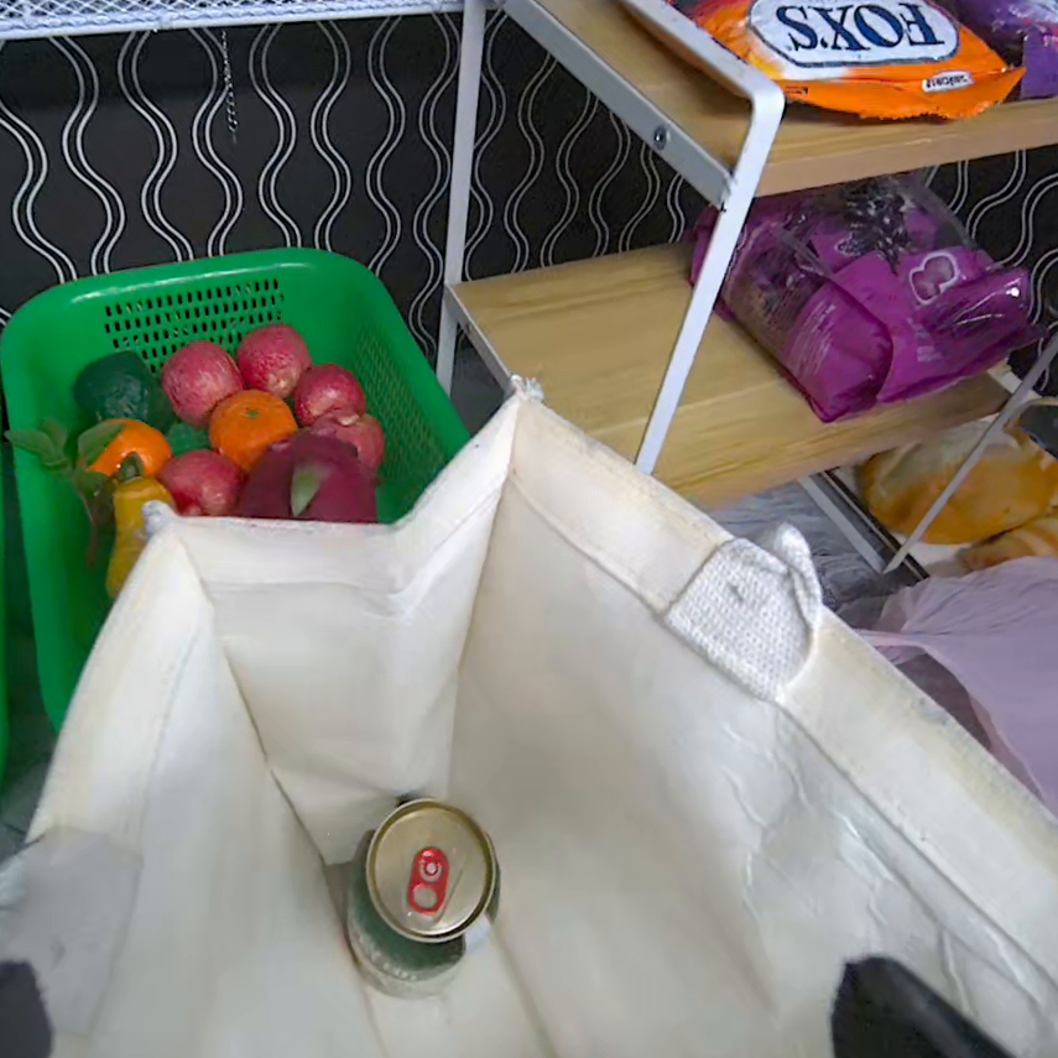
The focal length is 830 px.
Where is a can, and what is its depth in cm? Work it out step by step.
Location: (428, 860)
Edge pixels: (356, 861), (469, 929)
Apparent span = √((469 − 356)² + (929 − 861)²) = 132 px
True span ≈ 5.2 cm
Distance from the camera = focal length × true span ÷ apparent span = 830 × 5.2 ÷ 132 = 32.7 cm
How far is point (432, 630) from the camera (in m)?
0.288
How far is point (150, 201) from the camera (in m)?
0.575
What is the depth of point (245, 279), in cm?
62.0
